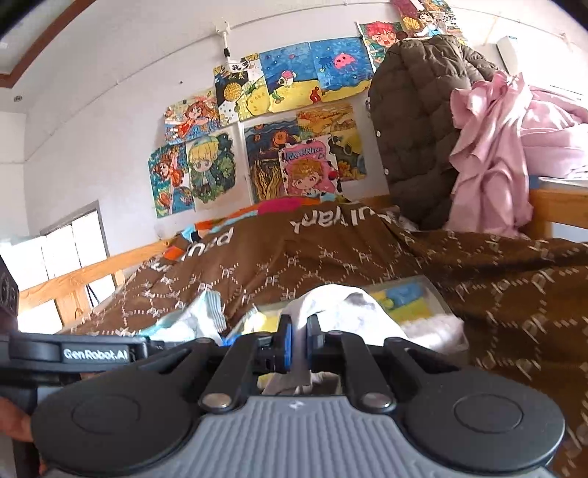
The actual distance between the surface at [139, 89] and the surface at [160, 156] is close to 19.9 inches.
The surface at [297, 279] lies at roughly 25.1 inches from the camera.
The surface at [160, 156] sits 49.8 inches from the camera.
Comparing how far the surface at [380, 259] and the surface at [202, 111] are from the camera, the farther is the surface at [202, 111].
